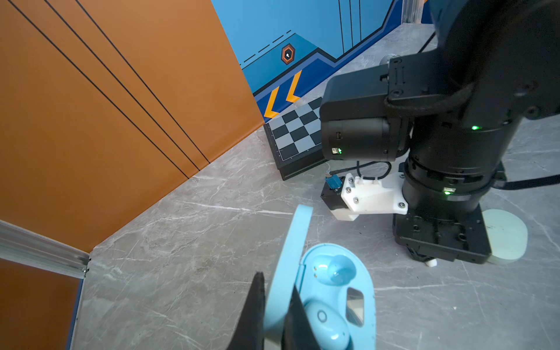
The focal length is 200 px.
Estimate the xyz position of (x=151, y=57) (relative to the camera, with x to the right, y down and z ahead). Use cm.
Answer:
(-24.6, -21.6, 39.7)

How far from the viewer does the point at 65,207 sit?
45.5cm

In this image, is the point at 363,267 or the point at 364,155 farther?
the point at 364,155

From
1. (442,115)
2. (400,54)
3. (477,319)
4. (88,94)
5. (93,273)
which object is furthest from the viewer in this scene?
(400,54)

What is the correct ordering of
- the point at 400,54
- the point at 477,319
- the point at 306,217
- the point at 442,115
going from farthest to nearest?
1. the point at 400,54
2. the point at 477,319
3. the point at 442,115
4. the point at 306,217

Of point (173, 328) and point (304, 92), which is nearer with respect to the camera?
point (173, 328)

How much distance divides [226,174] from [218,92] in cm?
19.3

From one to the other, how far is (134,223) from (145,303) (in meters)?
0.220

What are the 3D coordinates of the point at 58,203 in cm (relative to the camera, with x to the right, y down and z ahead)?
(-48.6, 6.9, 44.4)

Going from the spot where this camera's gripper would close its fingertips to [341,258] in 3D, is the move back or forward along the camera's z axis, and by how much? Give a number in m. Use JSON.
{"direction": "forward", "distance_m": 0.020}

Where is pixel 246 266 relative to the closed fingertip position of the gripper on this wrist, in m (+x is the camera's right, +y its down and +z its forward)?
(-0.045, 0.101, 0.241)

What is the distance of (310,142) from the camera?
1.326 ft

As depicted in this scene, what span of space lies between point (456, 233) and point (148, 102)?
0.543m

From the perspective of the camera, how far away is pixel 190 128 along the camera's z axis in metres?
0.504

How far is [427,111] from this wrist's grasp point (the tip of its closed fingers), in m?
0.133

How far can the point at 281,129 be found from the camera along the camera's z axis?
466 mm

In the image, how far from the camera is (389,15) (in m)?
0.635

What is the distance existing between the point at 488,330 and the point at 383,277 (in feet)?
0.317

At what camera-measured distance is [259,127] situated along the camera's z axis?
23.64 inches

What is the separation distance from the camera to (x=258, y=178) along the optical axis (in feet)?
1.473

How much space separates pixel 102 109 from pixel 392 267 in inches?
22.71

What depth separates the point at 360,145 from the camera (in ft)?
0.523

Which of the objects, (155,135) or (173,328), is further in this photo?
(155,135)

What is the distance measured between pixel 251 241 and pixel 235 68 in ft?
1.257

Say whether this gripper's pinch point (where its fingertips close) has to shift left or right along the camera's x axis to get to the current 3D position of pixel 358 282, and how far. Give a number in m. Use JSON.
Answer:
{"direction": "right", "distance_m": 0.046}

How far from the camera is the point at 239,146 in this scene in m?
0.548

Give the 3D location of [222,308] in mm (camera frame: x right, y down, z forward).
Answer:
(-79, 202, 308)
